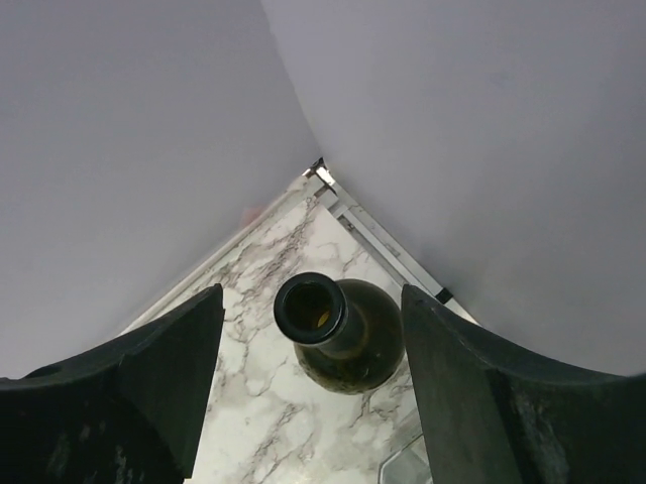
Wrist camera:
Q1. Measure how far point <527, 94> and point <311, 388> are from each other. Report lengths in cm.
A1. 36.2

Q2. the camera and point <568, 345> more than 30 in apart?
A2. no

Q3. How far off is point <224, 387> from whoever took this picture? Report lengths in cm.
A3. 44.8

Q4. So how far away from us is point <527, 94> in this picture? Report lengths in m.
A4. 0.155

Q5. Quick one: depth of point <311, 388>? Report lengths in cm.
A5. 43.0

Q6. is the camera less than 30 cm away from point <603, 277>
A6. yes

